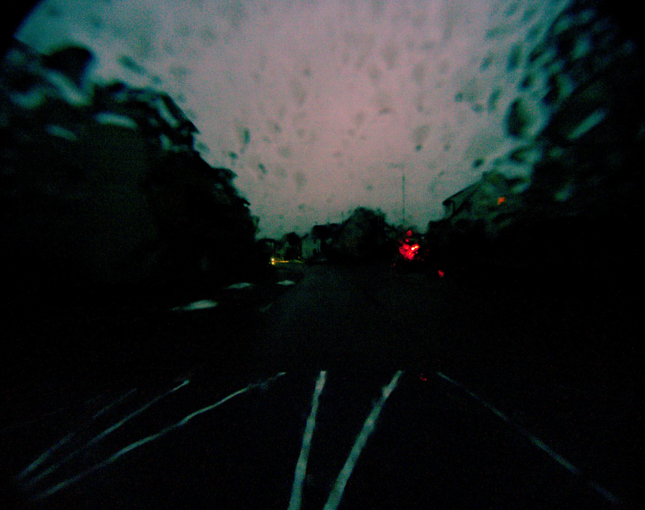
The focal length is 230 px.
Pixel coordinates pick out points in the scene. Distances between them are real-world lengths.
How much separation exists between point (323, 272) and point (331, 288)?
9.66m

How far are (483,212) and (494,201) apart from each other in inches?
53.3

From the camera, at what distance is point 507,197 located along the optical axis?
22.8m

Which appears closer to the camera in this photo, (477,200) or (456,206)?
(477,200)

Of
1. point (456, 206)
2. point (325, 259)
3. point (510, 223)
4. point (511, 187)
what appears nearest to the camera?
point (510, 223)

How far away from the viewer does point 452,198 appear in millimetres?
26343

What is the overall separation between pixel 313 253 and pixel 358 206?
2114 centimetres

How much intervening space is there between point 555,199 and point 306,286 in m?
11.4

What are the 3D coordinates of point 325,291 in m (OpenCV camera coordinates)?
(0.06, 1.57, 10.51)

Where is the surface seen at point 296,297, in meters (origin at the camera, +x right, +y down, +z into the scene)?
(-1.12, 1.69, 9.47)

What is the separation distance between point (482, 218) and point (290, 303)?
24106 mm

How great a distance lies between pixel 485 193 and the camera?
23.3 meters

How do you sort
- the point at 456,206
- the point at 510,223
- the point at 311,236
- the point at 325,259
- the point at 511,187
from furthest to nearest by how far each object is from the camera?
the point at 311,236
the point at 325,259
the point at 456,206
the point at 511,187
the point at 510,223

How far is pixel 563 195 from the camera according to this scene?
827 cm

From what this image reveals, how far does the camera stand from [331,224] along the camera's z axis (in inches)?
2224

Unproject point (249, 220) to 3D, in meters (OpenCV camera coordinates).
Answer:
(-9.13, -4.55, 27.97)

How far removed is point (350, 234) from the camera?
123 ft

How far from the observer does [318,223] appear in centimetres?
4568

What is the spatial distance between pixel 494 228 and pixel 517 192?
12.8 ft

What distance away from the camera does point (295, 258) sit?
69.5 m

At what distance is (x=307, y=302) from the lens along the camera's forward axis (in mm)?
8268
